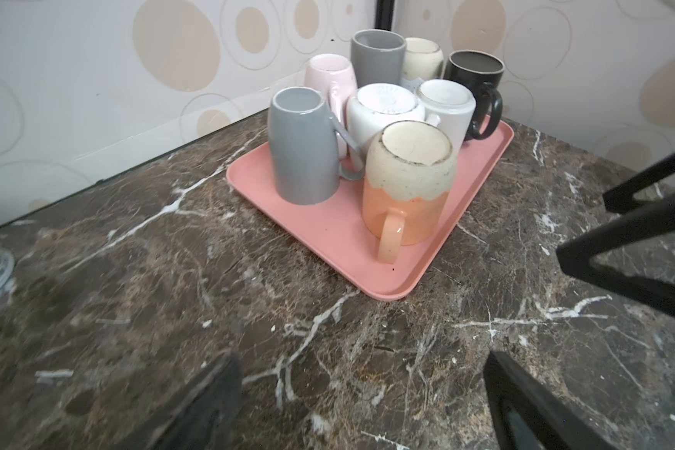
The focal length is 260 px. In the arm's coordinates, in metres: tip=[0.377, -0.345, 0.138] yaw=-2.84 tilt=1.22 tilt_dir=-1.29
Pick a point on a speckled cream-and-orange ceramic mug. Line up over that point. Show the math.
Speckled cream-and-orange ceramic mug: at (409, 179)
Spot straight below the gripper: (352, 422)
Offset right in the picture ~ 0.044 m
Offset up in the picture ~ 0.148 m
Picture right, in the arm's axes = (cos(yaw), sin(yaw)) = (cos(-2.84), sin(-2.84)) = (-0.955, -0.297)
Picture up, in the arm's axes = (-sin(yaw), cos(yaw)) = (0.297, -0.955)
Move = offset right * picture right + offset up * picture up = 0.044 * (-0.955, -0.297) + 0.148 * (0.297, -0.955) = (0.002, -0.154) m
Goal = tip + move = (0.377, -0.345) + (0.002, -0.154) = (0.379, -0.499) m
Length of the move = sqrt(0.002**2 + (-0.154)**2) = 0.154 m
Lined up before moving (within 0.02 m)? 0.154 >= 0.02, so no
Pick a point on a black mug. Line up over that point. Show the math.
Black mug: at (473, 73)
Spot straight below the gripper: (352, 422)
Offset right in the picture ~ 0.153 m
Offset up in the picture ~ 0.341 m
Picture right, in the arm's axes = (cos(yaw), sin(yaw)) = (cos(-2.84), sin(-2.84)) = (-0.955, -0.297)
Picture up, in the arm's axes = (-sin(yaw), cos(yaw)) = (0.297, -0.955)
Move = offset right * picture right + offset up * picture up = 0.153 * (-0.955, -0.297) + 0.341 * (0.297, -0.955) = (-0.045, -0.371) m
Goal = tip + move = (0.377, -0.345) + (-0.045, -0.371) = (0.332, -0.716) m
Length of the move = sqrt((-0.045)**2 + (-0.371)**2) = 0.374 m
Lined up before moving (within 0.02 m)? 0.374 >= 0.02, so no
